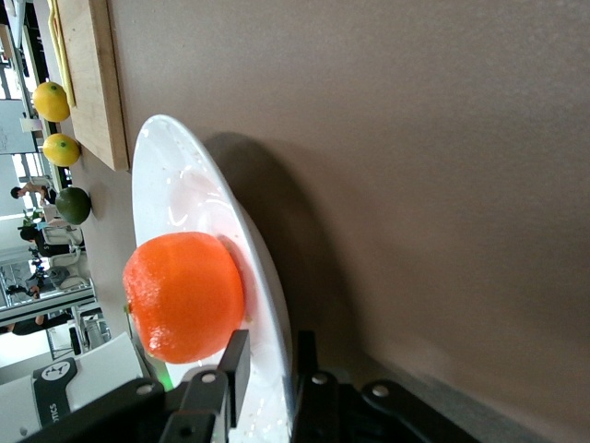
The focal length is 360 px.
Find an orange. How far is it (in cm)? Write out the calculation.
Pixel: (181, 277)
Edge pixels: (170, 234), (199, 358)
Size in pixels = sqrt((199 - 170)^2 + (358 - 234)^2) = 127 px
Real size: about 6.4 cm
Depth = focal length * real size / size in pixels = 360 * 6.4 / 127 = 18.1 cm
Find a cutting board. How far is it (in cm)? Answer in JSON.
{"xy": [97, 114], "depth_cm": 42.6}
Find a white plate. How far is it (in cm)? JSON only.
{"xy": [181, 189], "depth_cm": 22.7}
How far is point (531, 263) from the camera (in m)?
0.088
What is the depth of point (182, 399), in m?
0.109
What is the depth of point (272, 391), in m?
0.192
